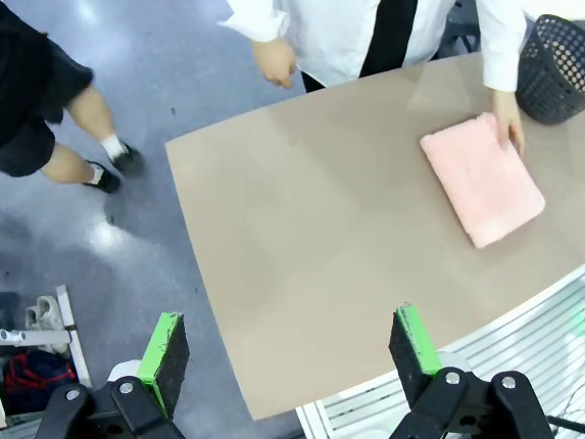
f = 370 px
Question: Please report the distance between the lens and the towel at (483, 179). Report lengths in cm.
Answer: about 67.6 cm

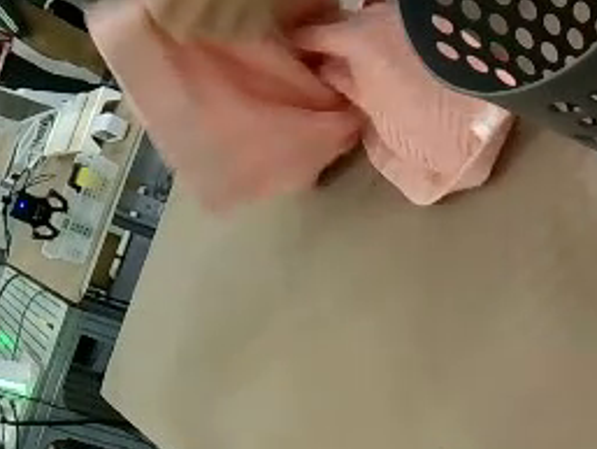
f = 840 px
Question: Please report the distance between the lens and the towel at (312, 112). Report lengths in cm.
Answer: about 79.5 cm

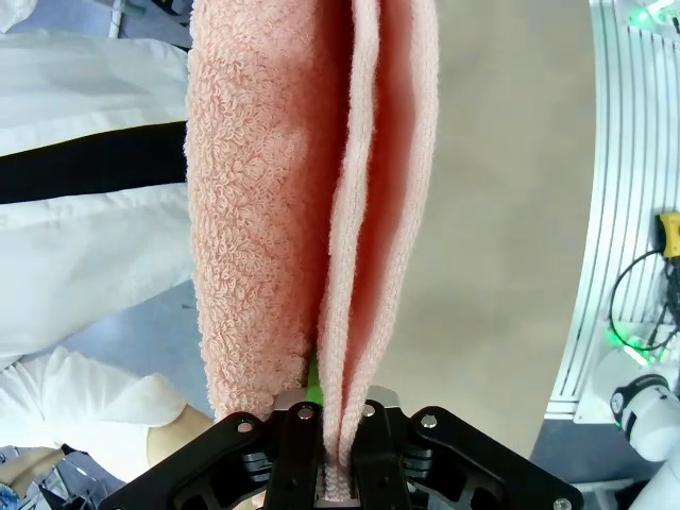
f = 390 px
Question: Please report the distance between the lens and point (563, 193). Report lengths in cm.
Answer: about 48.3 cm

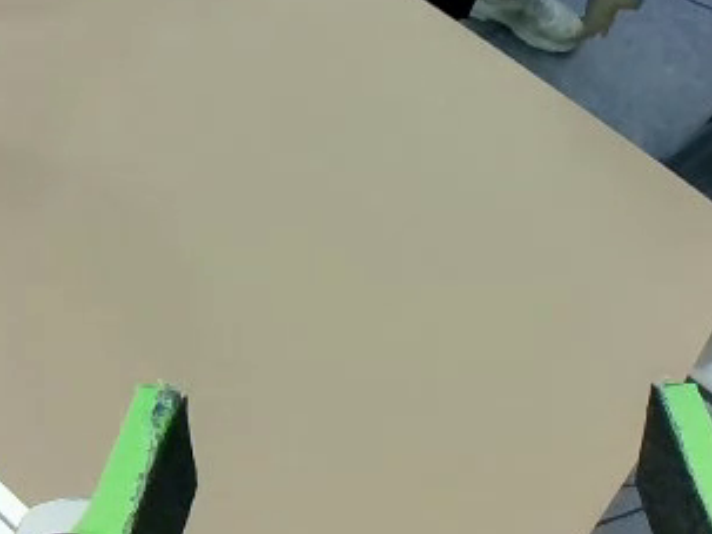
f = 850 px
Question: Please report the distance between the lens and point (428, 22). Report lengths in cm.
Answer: about 80.8 cm

